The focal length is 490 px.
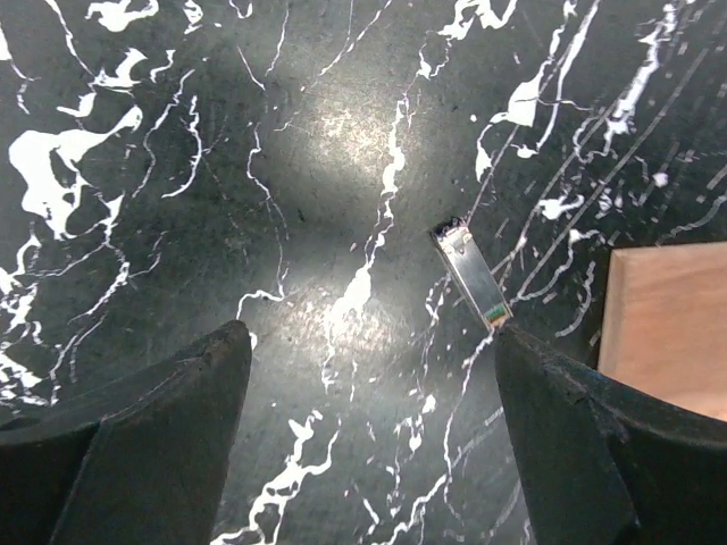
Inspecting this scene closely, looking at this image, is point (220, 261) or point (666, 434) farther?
point (220, 261)

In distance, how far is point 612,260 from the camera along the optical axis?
0.230m

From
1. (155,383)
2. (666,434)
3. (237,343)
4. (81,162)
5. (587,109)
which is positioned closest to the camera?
(666,434)

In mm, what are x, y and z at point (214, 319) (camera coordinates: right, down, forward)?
(-63, 20, 209)

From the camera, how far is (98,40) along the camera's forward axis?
175 millimetres

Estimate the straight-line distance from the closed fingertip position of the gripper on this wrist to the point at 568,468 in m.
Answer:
0.071

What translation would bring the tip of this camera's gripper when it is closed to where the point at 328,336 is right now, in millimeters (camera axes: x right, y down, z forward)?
(-18, 9, 71)

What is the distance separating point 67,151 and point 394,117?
0.124m

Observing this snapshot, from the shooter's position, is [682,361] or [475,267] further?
[682,361]

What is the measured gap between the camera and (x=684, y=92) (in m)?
0.216

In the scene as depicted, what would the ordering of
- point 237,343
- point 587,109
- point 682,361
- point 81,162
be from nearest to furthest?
point 237,343, point 81,162, point 587,109, point 682,361

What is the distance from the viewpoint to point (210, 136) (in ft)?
0.622

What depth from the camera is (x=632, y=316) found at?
230 mm

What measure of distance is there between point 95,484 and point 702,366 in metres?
0.276

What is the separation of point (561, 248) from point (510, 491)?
0.135 metres

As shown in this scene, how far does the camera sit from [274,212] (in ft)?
0.660

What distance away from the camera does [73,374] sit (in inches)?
8.11

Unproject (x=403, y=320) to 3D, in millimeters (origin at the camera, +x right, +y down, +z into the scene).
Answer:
(19, 22, 224)

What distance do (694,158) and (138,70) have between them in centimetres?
24.3

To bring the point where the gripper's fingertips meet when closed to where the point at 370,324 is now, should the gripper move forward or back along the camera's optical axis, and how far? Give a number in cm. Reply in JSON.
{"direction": "forward", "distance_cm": 7.2}

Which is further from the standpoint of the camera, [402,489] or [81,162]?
[402,489]

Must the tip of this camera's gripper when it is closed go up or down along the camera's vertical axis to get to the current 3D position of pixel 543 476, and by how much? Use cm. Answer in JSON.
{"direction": "down", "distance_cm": 2.5}

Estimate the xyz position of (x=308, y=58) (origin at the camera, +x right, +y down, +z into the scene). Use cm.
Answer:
(-2.1, -8.1, 18.8)

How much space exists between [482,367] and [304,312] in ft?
0.298

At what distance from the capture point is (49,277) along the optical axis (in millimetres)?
194

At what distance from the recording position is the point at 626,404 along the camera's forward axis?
85 millimetres

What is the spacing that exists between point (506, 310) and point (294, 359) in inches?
3.90
